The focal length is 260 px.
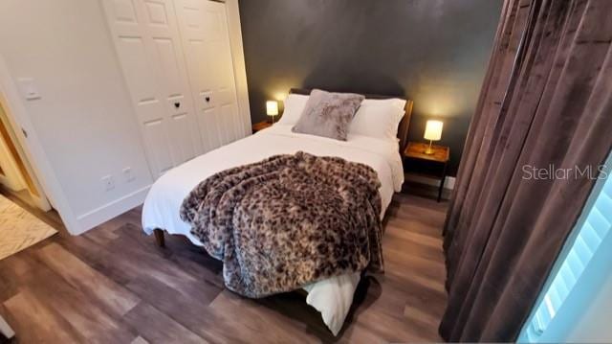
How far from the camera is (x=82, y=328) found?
4.84ft

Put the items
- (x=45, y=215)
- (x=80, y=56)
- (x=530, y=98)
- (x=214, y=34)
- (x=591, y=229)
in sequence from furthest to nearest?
1. (x=214, y=34)
2. (x=45, y=215)
3. (x=80, y=56)
4. (x=530, y=98)
5. (x=591, y=229)

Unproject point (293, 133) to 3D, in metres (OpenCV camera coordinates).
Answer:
(-0.13, -0.40, 2.64)

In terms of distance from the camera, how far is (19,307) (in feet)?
5.28

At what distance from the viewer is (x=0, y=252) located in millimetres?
2045

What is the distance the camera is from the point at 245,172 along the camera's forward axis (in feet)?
5.68

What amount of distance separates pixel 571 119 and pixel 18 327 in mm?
2755

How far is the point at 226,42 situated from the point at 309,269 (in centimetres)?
313

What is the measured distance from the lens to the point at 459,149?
2680 mm

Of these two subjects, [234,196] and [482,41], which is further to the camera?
[482,41]

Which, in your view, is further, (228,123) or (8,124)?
(228,123)

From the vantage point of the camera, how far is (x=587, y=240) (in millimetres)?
727

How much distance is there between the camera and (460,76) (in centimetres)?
244

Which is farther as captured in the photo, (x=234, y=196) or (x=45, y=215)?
(x=45, y=215)

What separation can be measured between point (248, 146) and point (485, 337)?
6.56ft

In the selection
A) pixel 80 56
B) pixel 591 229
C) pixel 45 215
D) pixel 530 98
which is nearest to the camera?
pixel 591 229

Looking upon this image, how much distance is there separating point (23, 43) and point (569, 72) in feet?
9.64

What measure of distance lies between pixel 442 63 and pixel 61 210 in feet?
12.0

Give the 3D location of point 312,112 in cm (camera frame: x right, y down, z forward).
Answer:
(6, -61, 261)

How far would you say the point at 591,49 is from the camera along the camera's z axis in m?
0.68

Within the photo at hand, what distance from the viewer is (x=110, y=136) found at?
2.34 meters

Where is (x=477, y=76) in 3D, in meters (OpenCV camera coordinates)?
(1.60, -0.89, 2.38)

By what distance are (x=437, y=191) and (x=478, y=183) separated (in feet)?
4.90
